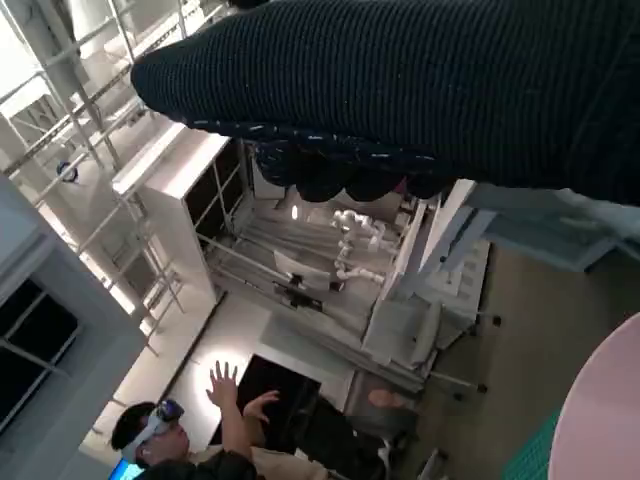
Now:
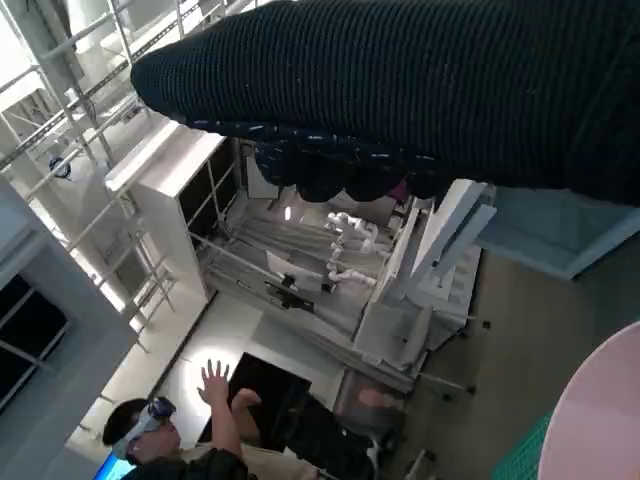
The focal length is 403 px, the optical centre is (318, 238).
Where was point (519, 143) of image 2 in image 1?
on the gripper
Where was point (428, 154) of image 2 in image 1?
on the gripper
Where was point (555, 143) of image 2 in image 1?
on the gripper
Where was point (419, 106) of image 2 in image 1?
on the gripper
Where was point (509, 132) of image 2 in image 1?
on the gripper
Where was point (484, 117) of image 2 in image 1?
on the gripper
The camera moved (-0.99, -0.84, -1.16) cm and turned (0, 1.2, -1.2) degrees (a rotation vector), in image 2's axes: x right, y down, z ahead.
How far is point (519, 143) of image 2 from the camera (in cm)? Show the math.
Same point in image 1: it moves with the camera, so can't triangulate
Depth ≈ 6.4 cm
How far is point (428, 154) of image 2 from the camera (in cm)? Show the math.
Same point in image 1: it moves with the camera, so can't triangulate
Depth ≈ 7.2 cm
